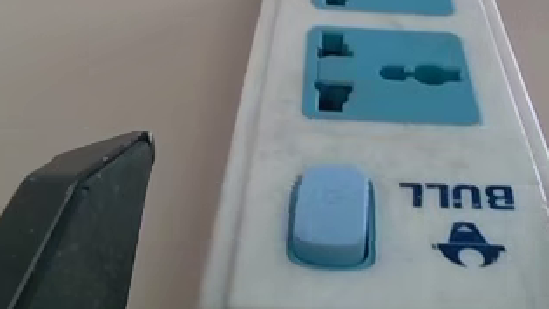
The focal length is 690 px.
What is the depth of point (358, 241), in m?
0.091
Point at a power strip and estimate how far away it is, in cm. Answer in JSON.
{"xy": [399, 283], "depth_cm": 9.0}
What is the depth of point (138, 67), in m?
0.182
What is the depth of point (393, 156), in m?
0.109
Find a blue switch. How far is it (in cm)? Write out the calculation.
Position in the image: (333, 196)
Endpoints: (290, 216), (373, 216)
Span in the image = 373 − 290 = 83 px
Actual span ≈ 1.2 cm
Depth = focal length × actual span ÷ span in the image = 690 × 1.2 ÷ 83 = 10.0 cm
